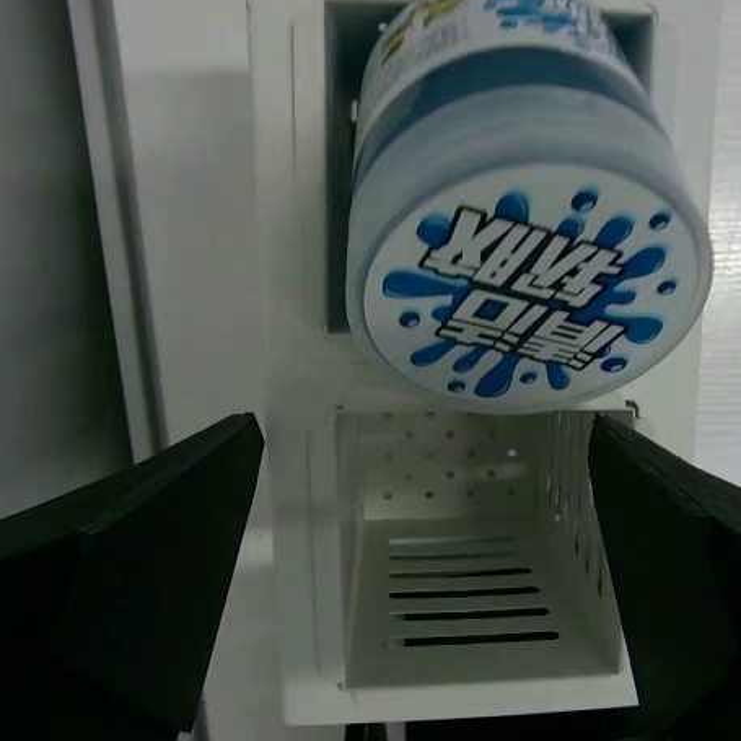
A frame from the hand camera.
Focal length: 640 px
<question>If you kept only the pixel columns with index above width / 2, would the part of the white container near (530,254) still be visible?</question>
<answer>yes</answer>
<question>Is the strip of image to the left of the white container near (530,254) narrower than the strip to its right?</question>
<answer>no</answer>
